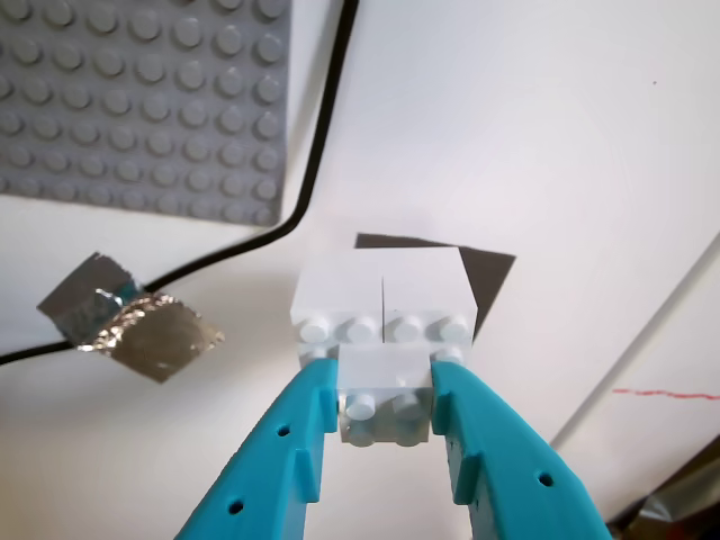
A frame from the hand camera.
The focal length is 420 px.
The spot at pixel (x=379, y=97) is at a depth of 9.6 cm.
The spot at pixel (x=82, y=104) has a depth from the camera of 8.6 cm.
Seen from the camera, the spot at pixel (x=462, y=236) lies at a depth of 11.6 cm.
The scene depth at the spot at pixel (x=525, y=232) is 11.7 cm.
Measured from the camera, the closer of the spot at pixel (x=611, y=392) and the spot at pixel (x=380, y=200) is the spot at pixel (x=380, y=200).
The spot at pixel (x=404, y=127) sits 9.9 cm from the camera.
